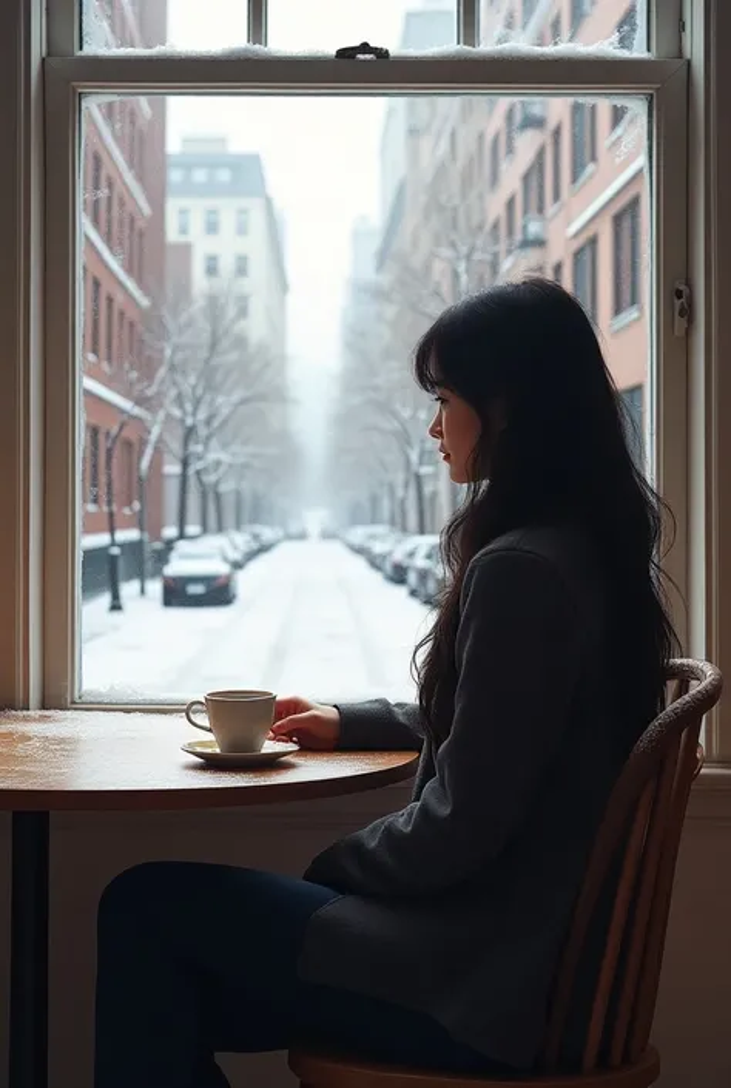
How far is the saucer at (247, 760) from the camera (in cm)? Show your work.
Edges: (182, 751), (296, 752)
True size: about 14.7 cm
Size in pixels = sqrt((296 - 182)^2 + (752 - 751)^2) = 114 px
Focal length: about 1240 px
Distance from the camera = focal length * true size / size in pixels = 1240 * 14.7 / 114 = 159.9 cm
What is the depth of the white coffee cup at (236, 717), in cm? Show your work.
Edges: (184, 716), (274, 716)
True size: about 11.6 cm
Size in pixels = 274 - 184 = 90 px
Distance from the camera = focal length * true size / size in pixels = 1240 * 11.6 / 90 = 159.8 cm
